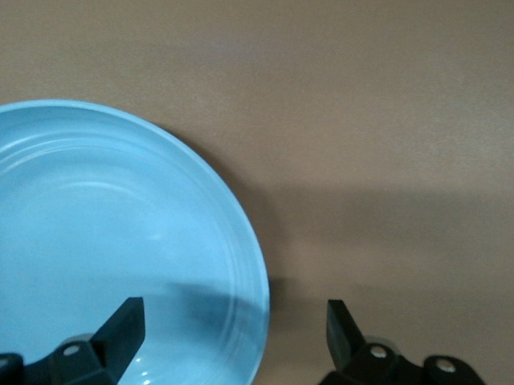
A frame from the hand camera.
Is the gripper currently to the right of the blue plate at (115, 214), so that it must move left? yes
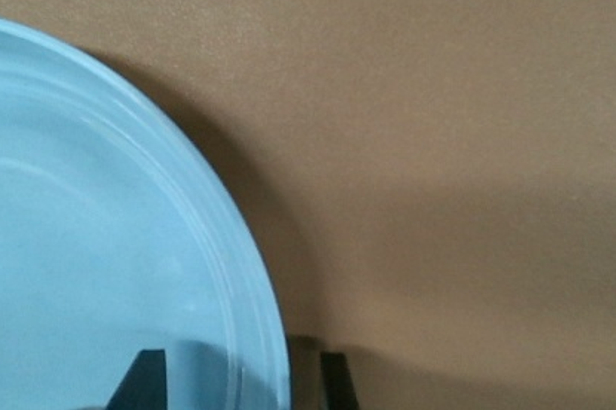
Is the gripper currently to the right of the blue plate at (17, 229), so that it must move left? yes
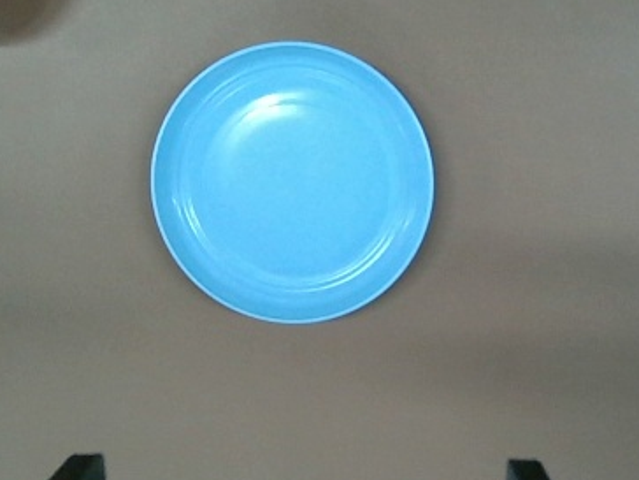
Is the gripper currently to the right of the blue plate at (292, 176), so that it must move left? yes
